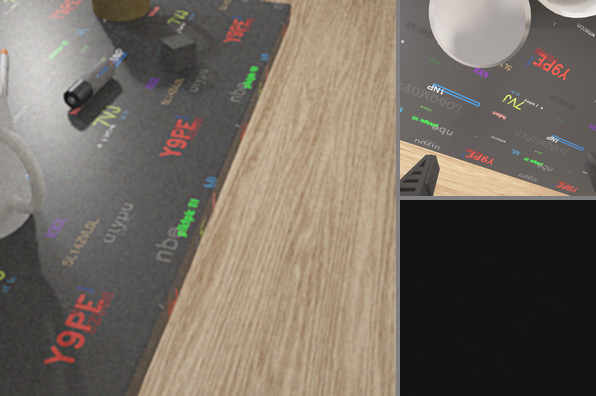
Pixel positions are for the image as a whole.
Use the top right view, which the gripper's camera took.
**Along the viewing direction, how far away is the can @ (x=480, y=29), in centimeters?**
Approx. 12.7 centimeters.

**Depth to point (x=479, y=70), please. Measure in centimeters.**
Approx. 27.8 centimeters.

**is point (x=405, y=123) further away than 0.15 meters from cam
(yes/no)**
Yes.

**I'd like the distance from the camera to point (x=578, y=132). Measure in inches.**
Approx. 13.9 inches.

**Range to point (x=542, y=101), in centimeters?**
Approx. 31.1 centimeters.

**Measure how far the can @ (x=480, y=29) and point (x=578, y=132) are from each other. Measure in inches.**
Approx. 11.6 inches.

